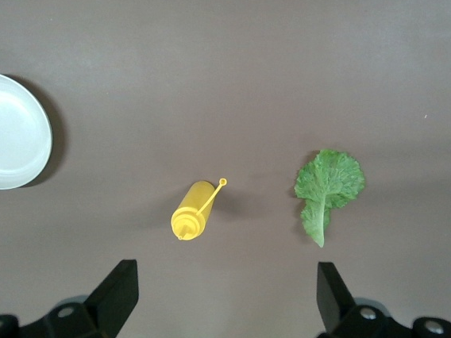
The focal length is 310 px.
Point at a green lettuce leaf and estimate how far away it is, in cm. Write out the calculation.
Location: (330, 180)
Edges: (302, 220), (348, 154)
Size in the image = sqrt((348 - 302)^2 + (220 - 154)^2) = 80 px
Physical size: about 14.3 cm
Distance from the camera = focal length * physical size / size in the image = 310 * 14.3 / 80 = 55.4 cm
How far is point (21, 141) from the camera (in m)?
0.532
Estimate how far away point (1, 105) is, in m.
0.519
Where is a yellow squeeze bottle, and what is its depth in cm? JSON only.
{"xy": [189, 219], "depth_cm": 41.4}
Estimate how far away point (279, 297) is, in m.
0.608
